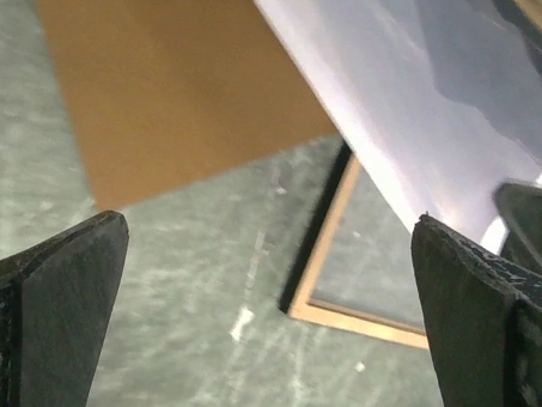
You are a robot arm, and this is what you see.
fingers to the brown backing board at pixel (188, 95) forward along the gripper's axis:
231 millimetres
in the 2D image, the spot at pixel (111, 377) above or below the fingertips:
below
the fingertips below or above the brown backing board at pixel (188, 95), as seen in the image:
below
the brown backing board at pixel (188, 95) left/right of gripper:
left
